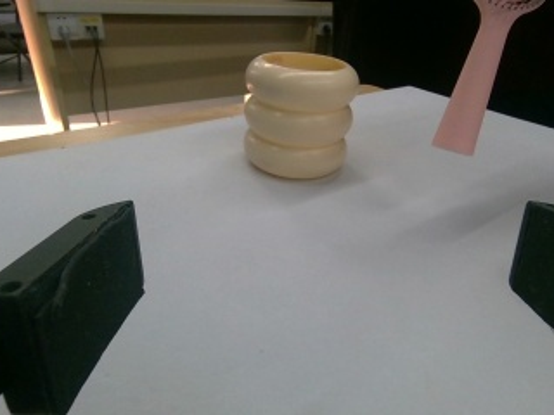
cup position in the image: 296,113
the spot at pixel 187,348 camera depth: 0.193 m
the spot at pixel 490,185 range from camera: 0.374 m
